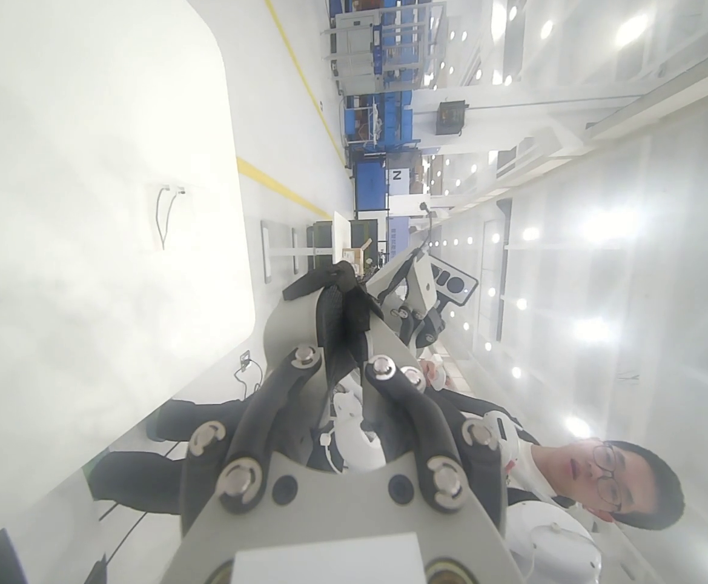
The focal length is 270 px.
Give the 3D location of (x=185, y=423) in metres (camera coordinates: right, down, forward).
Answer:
(-0.693, 0.543, 1.089)

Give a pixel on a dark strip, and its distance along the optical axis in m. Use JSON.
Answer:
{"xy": [309, 285], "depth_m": 0.122}

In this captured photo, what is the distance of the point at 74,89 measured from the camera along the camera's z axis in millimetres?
274

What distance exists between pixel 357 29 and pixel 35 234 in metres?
5.785

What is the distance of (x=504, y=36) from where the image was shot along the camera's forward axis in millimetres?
4947

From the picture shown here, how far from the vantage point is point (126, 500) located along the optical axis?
2.651 ft

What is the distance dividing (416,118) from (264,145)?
153.67 inches

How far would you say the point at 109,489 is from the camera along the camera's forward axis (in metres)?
0.812

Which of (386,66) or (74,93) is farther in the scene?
(386,66)

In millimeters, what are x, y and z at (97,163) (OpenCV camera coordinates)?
(-282, -140, 296)

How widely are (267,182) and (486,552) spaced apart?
248.2 centimetres

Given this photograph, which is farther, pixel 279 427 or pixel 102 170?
pixel 102 170

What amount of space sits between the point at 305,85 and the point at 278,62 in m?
0.794

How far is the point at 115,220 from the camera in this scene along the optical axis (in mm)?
316

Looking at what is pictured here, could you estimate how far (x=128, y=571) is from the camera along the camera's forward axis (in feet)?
3.232

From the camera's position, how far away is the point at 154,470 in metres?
0.834

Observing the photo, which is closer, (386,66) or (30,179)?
(30,179)

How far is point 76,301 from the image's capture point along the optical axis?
10.76 inches
